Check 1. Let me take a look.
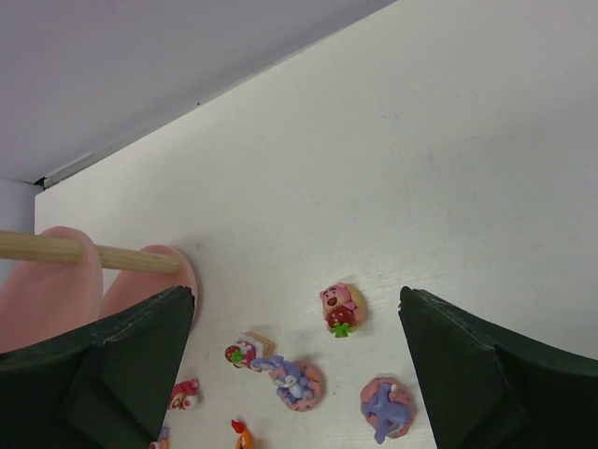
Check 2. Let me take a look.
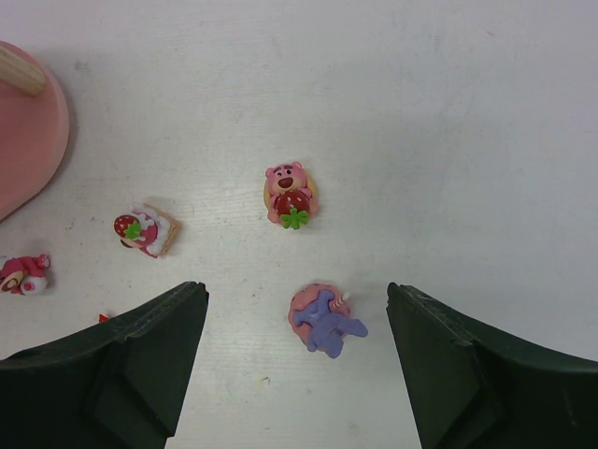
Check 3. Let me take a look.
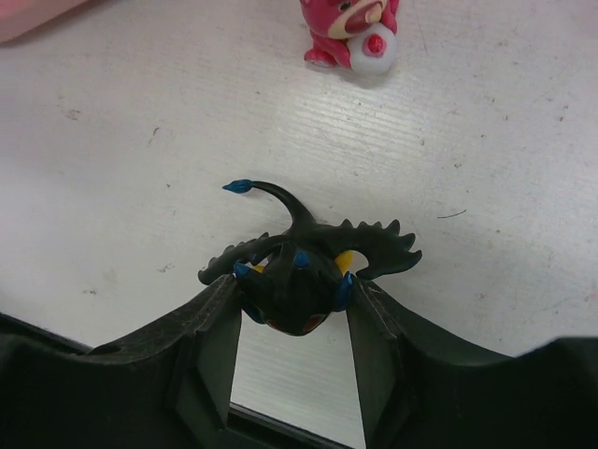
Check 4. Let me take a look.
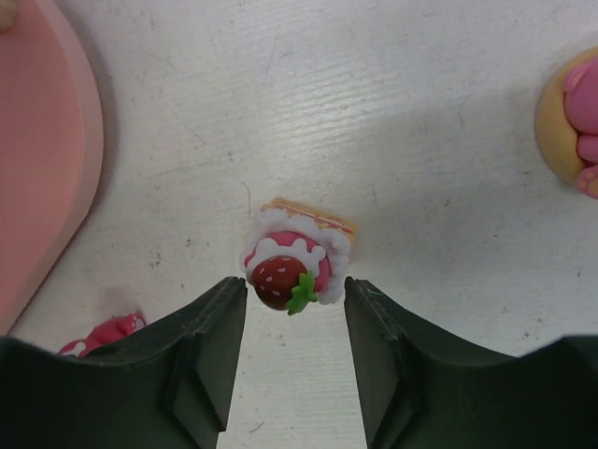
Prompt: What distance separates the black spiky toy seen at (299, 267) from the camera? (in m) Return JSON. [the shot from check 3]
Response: {"result_m": 0.134}

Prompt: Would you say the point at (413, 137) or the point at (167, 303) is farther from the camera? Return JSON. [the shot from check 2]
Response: {"result": "point at (413, 137)"}

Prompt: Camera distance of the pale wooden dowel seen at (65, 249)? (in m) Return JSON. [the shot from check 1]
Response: {"result_m": 0.428}

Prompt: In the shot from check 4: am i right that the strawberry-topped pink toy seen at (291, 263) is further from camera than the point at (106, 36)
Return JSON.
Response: {"result": false}

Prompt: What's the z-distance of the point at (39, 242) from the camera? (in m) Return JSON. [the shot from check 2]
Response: {"result_m": 0.393}

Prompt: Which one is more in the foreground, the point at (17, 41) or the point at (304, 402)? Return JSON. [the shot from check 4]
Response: {"result": "point at (17, 41)"}

